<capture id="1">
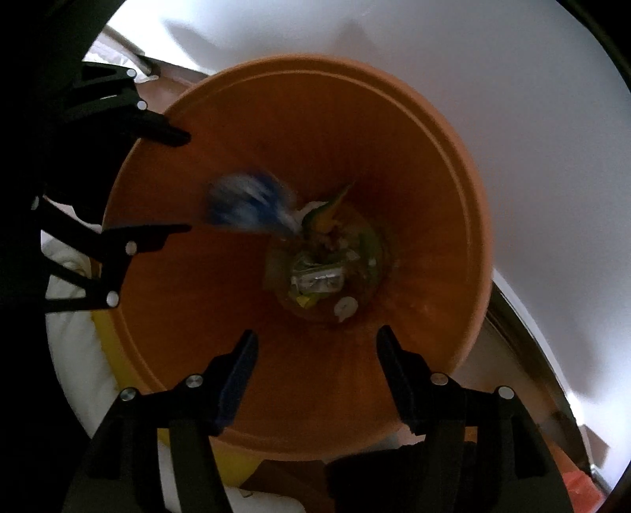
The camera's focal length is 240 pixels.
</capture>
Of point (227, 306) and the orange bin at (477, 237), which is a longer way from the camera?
point (227, 306)
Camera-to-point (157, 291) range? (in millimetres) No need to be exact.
174
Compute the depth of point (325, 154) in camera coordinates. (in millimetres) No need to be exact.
183
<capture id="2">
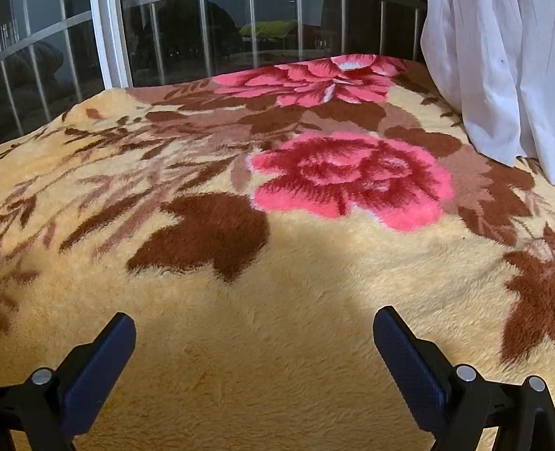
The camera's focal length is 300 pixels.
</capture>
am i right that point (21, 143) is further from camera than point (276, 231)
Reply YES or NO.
YES.
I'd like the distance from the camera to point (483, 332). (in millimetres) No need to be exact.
130
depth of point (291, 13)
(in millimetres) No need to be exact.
559
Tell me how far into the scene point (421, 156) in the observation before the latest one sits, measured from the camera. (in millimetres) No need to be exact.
117
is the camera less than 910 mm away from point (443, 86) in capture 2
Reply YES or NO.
YES.
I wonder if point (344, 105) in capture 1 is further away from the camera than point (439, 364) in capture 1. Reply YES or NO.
YES.
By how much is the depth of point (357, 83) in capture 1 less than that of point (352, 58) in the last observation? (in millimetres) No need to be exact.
427
